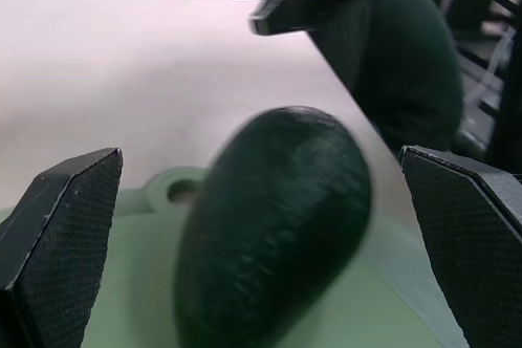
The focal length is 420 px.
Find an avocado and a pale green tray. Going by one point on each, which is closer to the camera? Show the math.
Avocado: pixel (280, 215), depth ~ 11.0 cm
Pale green tray: pixel (362, 330), depth ~ 13.6 cm
Comparison: 11.0 < 13.6
Answer: avocado
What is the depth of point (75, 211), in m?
0.07
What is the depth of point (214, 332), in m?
0.10
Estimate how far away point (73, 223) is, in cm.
7.2
